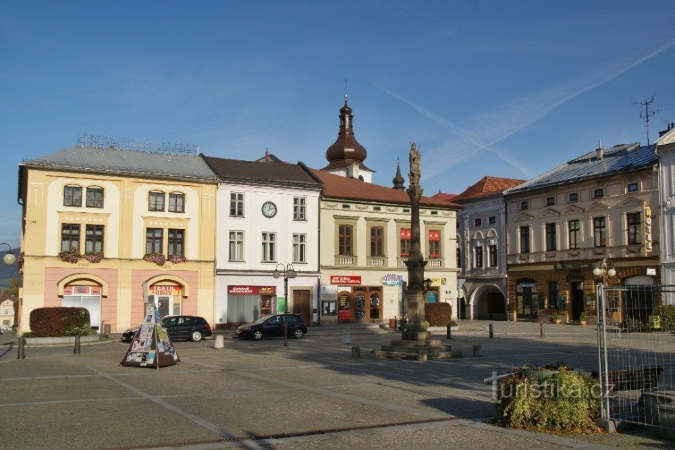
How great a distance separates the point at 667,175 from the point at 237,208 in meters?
28.5

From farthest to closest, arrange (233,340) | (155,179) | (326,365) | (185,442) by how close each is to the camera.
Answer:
(155,179), (233,340), (326,365), (185,442)

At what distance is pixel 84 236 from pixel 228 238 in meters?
8.97

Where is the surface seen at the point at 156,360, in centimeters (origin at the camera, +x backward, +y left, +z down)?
(-2045, 561, 421)

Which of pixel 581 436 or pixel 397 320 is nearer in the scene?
pixel 581 436

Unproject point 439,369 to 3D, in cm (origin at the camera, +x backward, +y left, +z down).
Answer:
(-2062, -321, 454)

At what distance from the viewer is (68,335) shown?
32.6 m

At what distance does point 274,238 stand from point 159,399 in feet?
102

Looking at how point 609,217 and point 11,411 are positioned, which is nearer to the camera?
point 11,411

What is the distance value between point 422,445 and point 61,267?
33895 mm

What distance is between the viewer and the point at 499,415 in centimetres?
1195

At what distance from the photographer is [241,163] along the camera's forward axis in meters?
47.5

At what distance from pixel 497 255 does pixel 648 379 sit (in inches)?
1760

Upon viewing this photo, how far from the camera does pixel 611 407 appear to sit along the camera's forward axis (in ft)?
37.9

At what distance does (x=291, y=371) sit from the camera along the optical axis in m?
20.1

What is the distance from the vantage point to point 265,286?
145 ft

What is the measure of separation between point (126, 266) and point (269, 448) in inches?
1301

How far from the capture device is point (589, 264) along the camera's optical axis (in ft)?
159

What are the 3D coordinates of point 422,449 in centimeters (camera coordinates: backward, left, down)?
(-979, -126, 334)

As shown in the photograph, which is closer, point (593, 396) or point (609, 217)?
point (593, 396)

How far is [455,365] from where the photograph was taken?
71.4 feet

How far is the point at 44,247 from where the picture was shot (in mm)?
38531

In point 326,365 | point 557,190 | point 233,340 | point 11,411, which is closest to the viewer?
point 11,411
